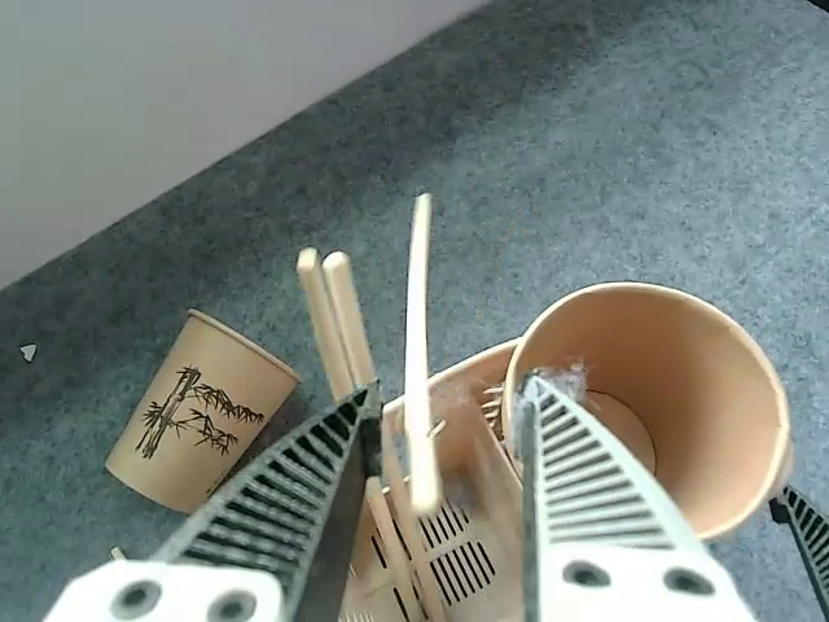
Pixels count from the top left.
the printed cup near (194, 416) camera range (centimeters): 29.6
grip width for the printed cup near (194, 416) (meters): 0.059
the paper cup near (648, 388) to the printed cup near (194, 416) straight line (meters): 0.214
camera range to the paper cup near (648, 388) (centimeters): 21.5
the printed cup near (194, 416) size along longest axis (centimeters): 9.0
